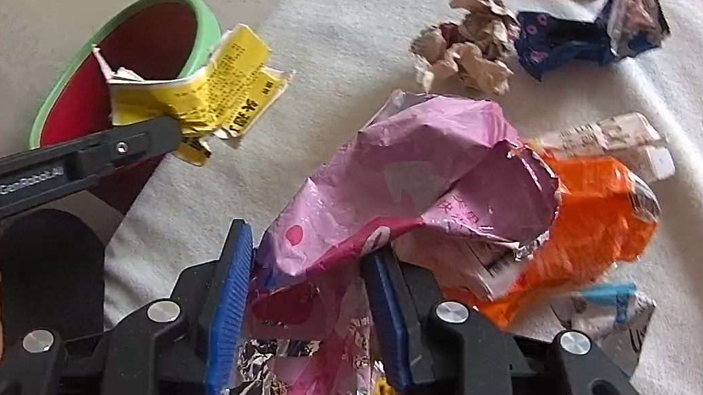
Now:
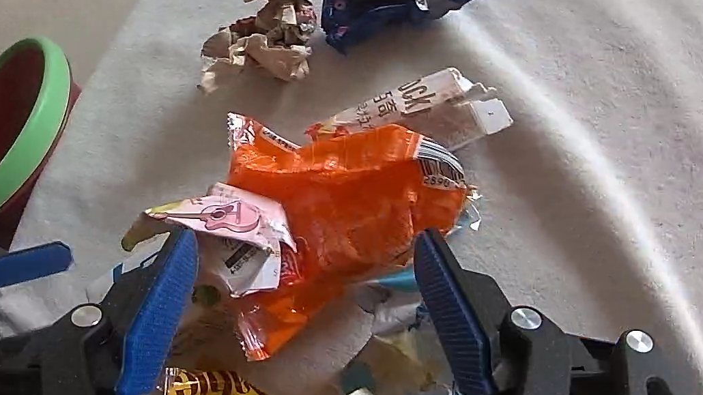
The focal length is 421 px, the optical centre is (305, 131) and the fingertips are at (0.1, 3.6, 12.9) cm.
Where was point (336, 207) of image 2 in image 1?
[558, 224]
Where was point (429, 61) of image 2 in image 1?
[609, 100]
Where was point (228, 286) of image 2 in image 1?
[487, 289]
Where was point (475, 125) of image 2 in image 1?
[649, 169]
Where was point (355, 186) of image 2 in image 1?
[575, 208]
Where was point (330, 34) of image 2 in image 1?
[524, 56]
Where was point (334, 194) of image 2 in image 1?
[559, 212]
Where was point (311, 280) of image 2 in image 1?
[525, 288]
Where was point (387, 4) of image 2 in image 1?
[580, 40]
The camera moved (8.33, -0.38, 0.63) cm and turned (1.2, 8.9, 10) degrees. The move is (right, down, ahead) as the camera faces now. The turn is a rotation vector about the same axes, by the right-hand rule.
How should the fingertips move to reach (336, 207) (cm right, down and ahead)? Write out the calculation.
Match in image 1: (558, 224)
Lens distortion: too large to triangulate
Depth ≈ 16.9 cm
Right of the camera = (x − centre x) × depth ÷ focal length = (336 − 305) × 16.9 ÷ 421 = 1.2 cm
Down from the camera = (y − centre y) × depth ÷ focal length = (207 − 131) × 16.9 ÷ 421 = 3.1 cm
Offset = (right, down, depth) − fingertips = (1.2, 3.1, 16.9) − (0.1, 3.6, 12.9) = (1.1, -0.5, 4.0) cm
Between the fingers? no
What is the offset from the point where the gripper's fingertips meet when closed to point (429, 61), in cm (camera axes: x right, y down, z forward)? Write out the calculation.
Match in image 1: (609, 100)
Lens distortion: too large to triangulate
Depth ≈ 25.7 cm
Right of the camera ≈ 7.9 cm
Down from the camera ≈ -4.5 cm
Offset = (right, down, depth) − fingertips = (7.9, -4.5, 25.7) − (0.1, 3.6, 12.9) = (7.8, -8.1, 12.8) cm
Between the fingers? no
